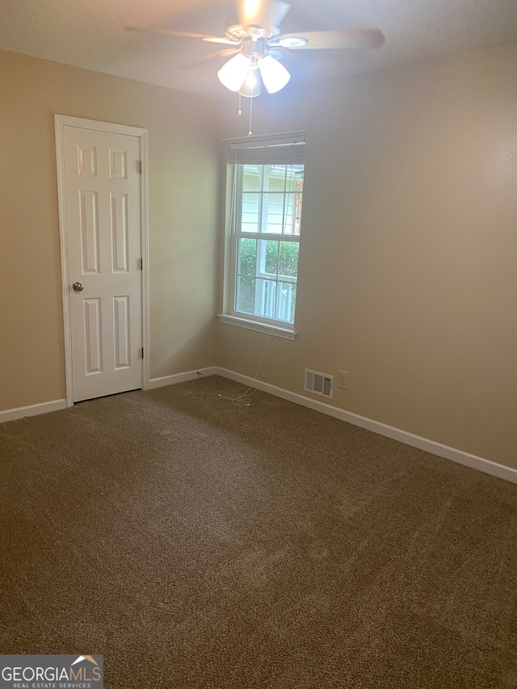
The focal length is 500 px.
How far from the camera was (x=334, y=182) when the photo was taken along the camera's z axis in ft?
11.7

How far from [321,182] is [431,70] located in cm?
100

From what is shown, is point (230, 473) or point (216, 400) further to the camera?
point (216, 400)

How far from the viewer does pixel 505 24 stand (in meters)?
2.41

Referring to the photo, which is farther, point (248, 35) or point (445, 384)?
point (445, 384)

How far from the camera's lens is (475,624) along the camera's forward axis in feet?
6.20

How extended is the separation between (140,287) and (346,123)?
201cm

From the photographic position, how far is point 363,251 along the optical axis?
3482mm

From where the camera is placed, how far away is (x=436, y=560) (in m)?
2.24

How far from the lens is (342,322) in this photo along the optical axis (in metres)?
3.70

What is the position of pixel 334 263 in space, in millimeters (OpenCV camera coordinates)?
(560, -599, 3678)

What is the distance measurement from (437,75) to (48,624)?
3.40 metres

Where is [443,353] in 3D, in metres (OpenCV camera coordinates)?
(1.18, 0.06, 3.18)

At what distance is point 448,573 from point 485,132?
2353mm

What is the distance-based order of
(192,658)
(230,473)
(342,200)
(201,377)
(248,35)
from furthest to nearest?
(201,377) → (342,200) → (230,473) → (248,35) → (192,658)

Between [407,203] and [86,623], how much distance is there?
113 inches

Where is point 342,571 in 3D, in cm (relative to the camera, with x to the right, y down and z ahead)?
(37, 98, 215)

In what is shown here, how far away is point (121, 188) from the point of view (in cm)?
379

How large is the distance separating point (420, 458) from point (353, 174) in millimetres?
1985

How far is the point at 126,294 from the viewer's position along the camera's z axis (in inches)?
157

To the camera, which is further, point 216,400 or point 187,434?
point 216,400

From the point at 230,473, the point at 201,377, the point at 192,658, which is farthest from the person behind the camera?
the point at 201,377

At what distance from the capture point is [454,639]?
182cm
